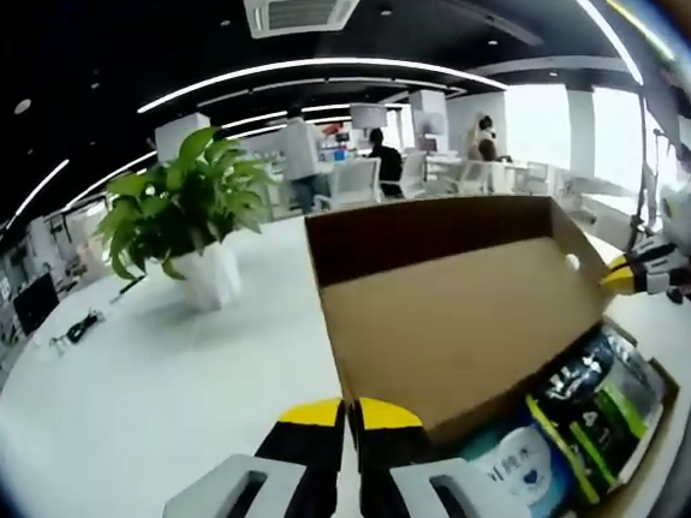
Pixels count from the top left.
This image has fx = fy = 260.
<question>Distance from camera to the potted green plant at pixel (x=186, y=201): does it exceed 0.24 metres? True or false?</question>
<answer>true</answer>
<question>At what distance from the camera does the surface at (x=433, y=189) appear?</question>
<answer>3.07 metres</answer>
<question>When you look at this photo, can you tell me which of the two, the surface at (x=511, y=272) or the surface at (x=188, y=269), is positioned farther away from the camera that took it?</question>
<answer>the surface at (x=188, y=269)</answer>
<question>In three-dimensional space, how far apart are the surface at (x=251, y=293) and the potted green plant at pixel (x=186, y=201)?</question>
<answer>0.23 metres</answer>
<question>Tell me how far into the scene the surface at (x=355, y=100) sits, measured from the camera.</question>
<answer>5.83 metres</answer>
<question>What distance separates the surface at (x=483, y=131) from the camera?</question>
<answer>2.49 metres</answer>
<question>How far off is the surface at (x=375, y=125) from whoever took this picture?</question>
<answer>3.00 metres</answer>
